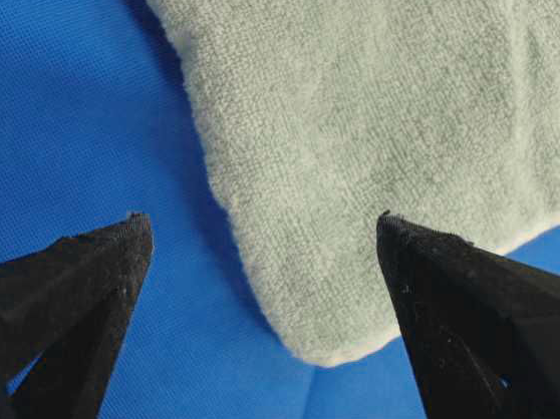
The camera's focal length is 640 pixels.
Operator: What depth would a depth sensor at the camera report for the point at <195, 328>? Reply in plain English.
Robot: The point at <195, 328> appears at a camera distance of 264 millimetres.
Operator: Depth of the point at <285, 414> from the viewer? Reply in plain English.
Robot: Looking through the camera, the point at <285, 414> is about 275 millimetres away.
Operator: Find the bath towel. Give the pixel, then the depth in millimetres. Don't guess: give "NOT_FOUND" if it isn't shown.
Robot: <372, 123>, 257 millimetres
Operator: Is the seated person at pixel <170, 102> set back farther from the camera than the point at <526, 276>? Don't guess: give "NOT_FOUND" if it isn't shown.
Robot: NOT_FOUND
